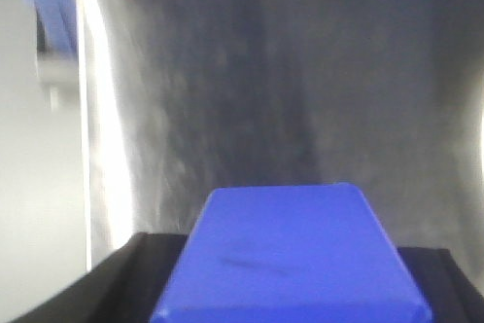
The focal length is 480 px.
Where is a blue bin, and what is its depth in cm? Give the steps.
Pixel: (291, 309)
Edges: (157, 305), (427, 305)
Size in pixels = 427 - 157 = 270 px
Actual size: about 4.1 cm
Depth = focal length * actual size / size in pixels = 480 * 4.1 / 270 = 7.3 cm
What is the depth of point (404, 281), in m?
0.077
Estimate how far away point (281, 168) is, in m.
0.300
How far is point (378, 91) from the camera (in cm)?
32.0
